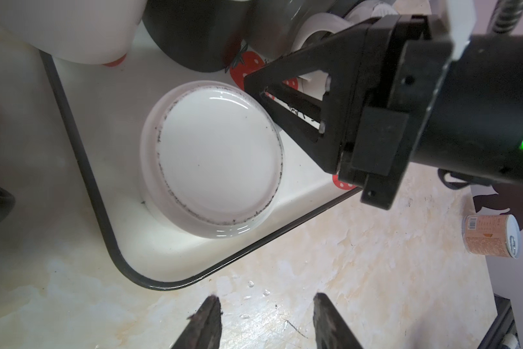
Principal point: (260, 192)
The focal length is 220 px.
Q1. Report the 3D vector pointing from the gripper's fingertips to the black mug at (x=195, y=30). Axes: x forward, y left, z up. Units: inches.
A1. [2.6, 2.0, 6.2]

